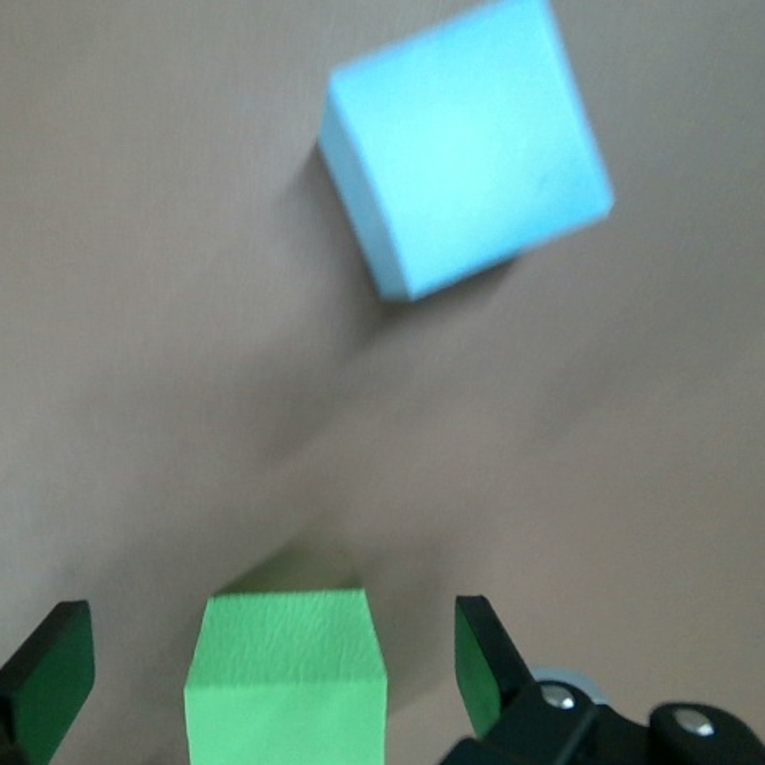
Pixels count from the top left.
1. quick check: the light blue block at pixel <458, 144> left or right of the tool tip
Right.
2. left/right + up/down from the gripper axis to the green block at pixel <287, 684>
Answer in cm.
Right 0.3 cm, down 3.1 cm.
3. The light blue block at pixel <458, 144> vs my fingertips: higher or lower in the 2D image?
Higher.
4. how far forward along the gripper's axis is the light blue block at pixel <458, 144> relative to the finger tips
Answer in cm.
1.1 cm.
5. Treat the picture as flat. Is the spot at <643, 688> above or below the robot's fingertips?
Below.
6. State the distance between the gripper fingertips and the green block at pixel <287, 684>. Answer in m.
0.034 m.
